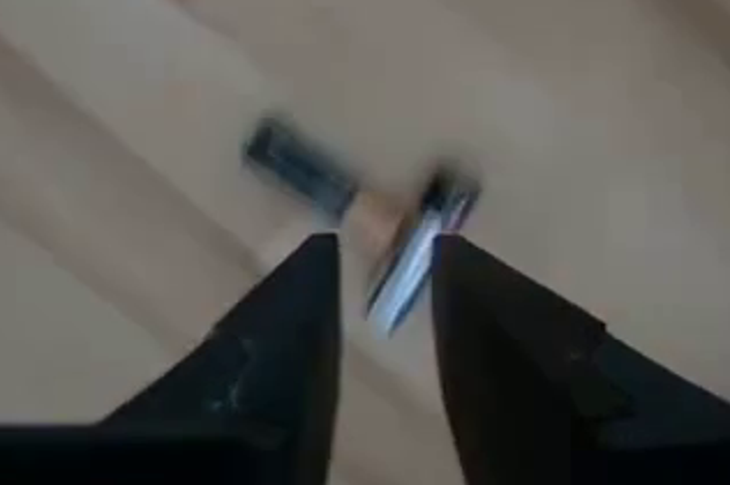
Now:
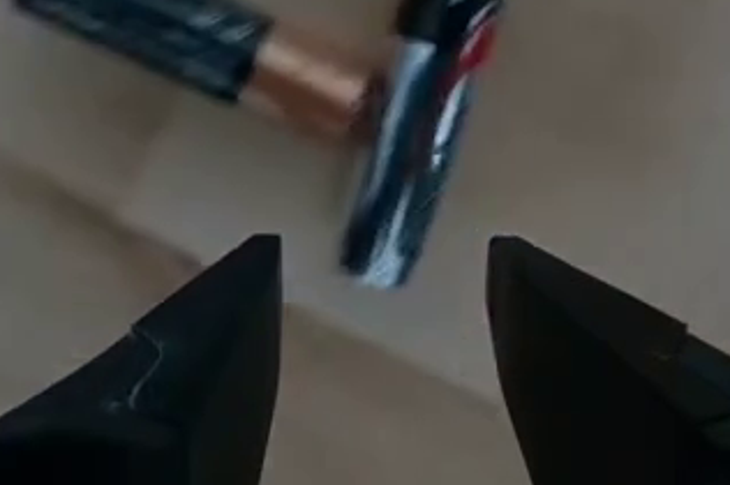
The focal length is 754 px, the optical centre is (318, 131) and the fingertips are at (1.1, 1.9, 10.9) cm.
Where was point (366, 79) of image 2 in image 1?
[398, 223]
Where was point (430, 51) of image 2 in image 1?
[433, 220]
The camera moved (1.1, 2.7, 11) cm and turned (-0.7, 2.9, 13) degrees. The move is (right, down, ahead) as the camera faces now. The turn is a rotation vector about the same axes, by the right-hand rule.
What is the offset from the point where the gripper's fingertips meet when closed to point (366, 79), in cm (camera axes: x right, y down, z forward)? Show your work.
Same point in image 1: (398, 223)
Lens distortion: small
Without the rotation = (398, 223) rotated by (0.7, -2.9, -13) degrees = (377, 197)
Parallax in y = 197 - 79 = 118 px
Pixels from centre = 197 - 131 = 66 px
Depth = (focal length · move down - pixels from centre · move ahead) / parallax = (754 · 2.7 - 66 · 11) / 118 = (2035.8 - 726) / 118 = 1309.8 / 118 = 11.1 cm
Right of the camera = (x - centre x) · depth / focal length = (366 - 318) · 11.1 / 754 = 0.7 cm
Down from the camera = (y - centre y) · depth / focal length = (79 - 131) · 11.1 / 754 = -0.8 cm
From the fingertips = (right, down, depth) - fingertips = (0.7, -0.8, 11.1) - (1.1, 1.9, 10.9) = (-0.4, -2.7, 0.2) cm
Between the fingers? no
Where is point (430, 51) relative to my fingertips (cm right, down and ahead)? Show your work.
Same point in image 1: (433, 220)
Lens distortion: small
Without the rotation = (433, 220) rotated by (0.7, -2.9, -13) degrees = (410, 187)
Parallax in y = 187 - 51 = 136 px
Pixels from centre = 187 - 131 = 56 px
Depth = (focal length · move down - pixels from centre · move ahead) / parallax = (754 · 2.7 - 56 · 11) / 136 = (2035.8 - 616) / 136 = 1419.8 / 136 = 10.4 cm
Right of the camera = (x - centre x) · depth / focal length = (430 - 318) · 10.4 / 754 = 1.5 cm
Down from the camera = (y - centre y) · depth / focal length = (51 - 131) · 10.4 / 754 = -1.1 cm
From the fingertips = (right, down, depth) - fingertips = (1.5, -1.1, 10.4) - (1.1, 1.9, 10.9) = (0.4, -3.0, -0.5) cm
Between the fingers? no
